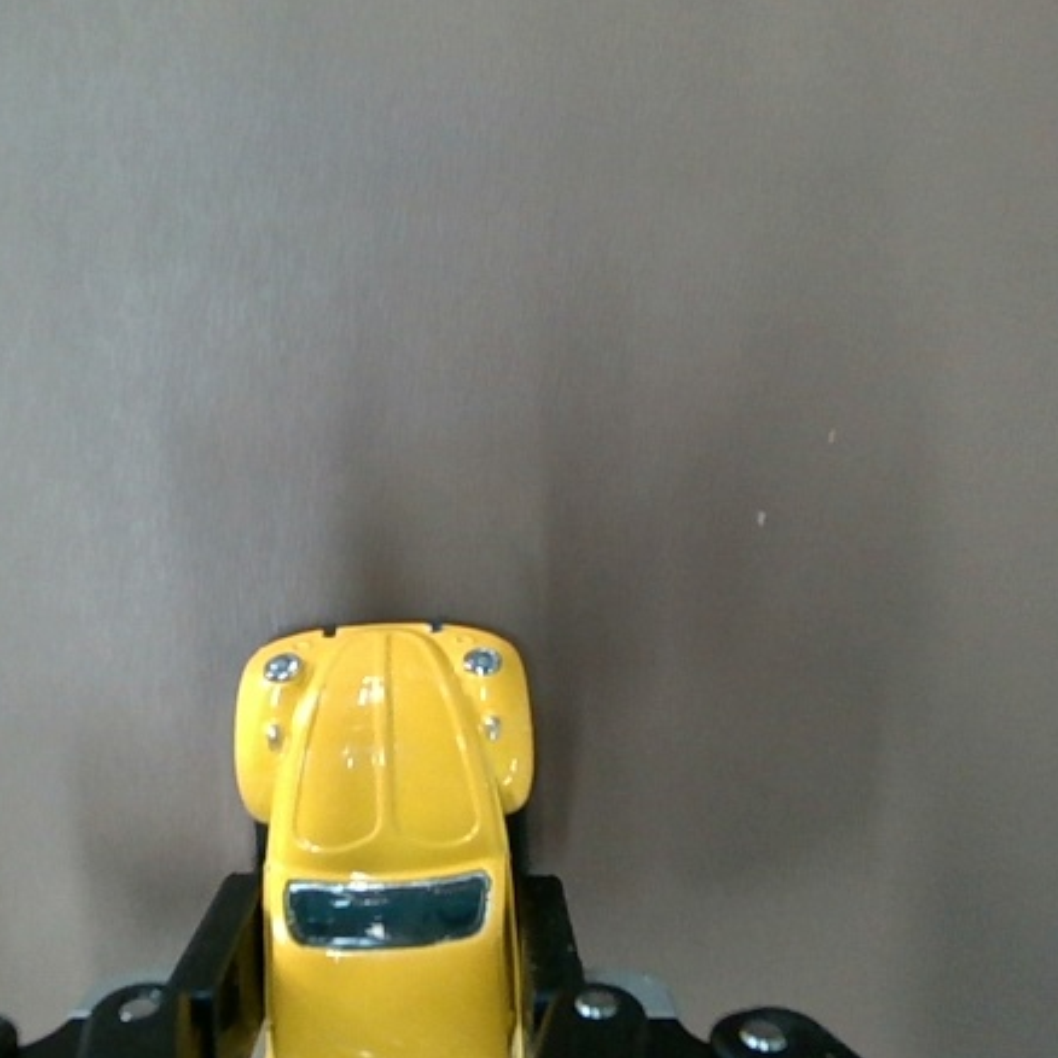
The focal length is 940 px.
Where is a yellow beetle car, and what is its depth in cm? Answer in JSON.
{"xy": [385, 735], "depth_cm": 13.9}
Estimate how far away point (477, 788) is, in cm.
13.9
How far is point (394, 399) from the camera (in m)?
0.157
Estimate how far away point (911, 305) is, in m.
0.160
